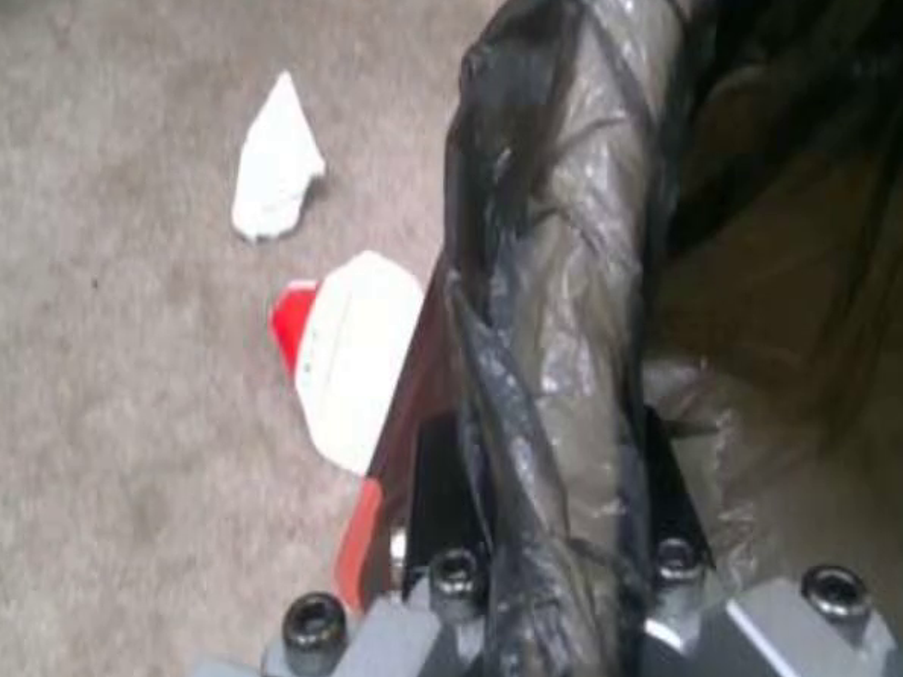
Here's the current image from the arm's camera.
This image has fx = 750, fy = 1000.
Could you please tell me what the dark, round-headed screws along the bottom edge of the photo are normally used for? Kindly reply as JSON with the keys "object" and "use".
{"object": "screws", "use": "fastening parts together"}

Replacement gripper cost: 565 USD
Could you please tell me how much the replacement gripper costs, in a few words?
565 USD

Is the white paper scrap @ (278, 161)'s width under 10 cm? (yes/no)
Yes.

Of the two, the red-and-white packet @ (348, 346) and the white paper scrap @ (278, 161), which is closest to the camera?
red-and-white packet

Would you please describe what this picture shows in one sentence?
A gripper with dark screws is seen from above, with crinkled, translucent dark plastic in front of it and white and red pieces lying on a beige, carpet-like floor to the left.

